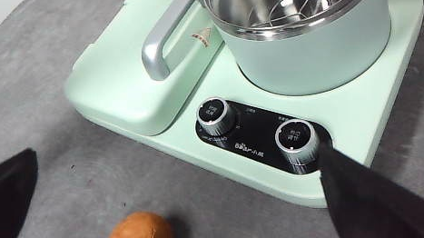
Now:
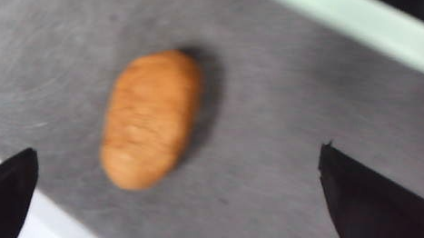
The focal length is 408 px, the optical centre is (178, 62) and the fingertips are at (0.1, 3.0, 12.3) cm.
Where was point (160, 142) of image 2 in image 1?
out of view
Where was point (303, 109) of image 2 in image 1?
out of view
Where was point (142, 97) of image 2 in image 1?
[126, 237]
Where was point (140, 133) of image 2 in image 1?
out of view
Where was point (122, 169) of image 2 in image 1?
out of view
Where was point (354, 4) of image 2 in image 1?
[246, 164]
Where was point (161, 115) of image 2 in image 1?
out of view
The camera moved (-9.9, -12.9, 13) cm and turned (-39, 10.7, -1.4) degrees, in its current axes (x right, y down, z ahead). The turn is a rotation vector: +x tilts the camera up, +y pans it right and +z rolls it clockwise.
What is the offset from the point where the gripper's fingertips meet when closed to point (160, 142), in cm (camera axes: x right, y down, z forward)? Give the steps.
In image 1: out of view, so can't triangulate
Estimated depth ≈ 24.3 cm
Right of the camera = (x - centre x) × depth / focal length = (160 - 178) × 24.3 / 408 = -1.1 cm
Down from the camera = (y - centre y) × depth / focal length = (142 - 62) × 24.3 / 408 = 4.8 cm
From the fingertips = (right, down, depth) - fingertips = (-1.1, 4.8, 24.3) - (0.1, 3.0, 12.3) = (-1.2, 1.8, 12.0) cm
If I closed now, would that point be between the fingertips? no
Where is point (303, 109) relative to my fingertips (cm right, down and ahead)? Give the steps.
In image 1: out of view, so can't triangulate
Estimated depth ≈ 26.4 cm
Right of the camera = (x - centre x) × depth / focal length = (303 - 178) × 26.4 / 408 = 8.1 cm
Down from the camera = (y - centre y) × depth / focal length = (109 - 62) × 26.4 / 408 = 3.0 cm
From the fingertips = (right, down, depth) - fingertips = (8.1, 3.0, 26.4) - (0.1, 3.0, 12.3) = (8.0, 0.0, 14.1) cm
If I closed now, would that point be between the fingertips? no
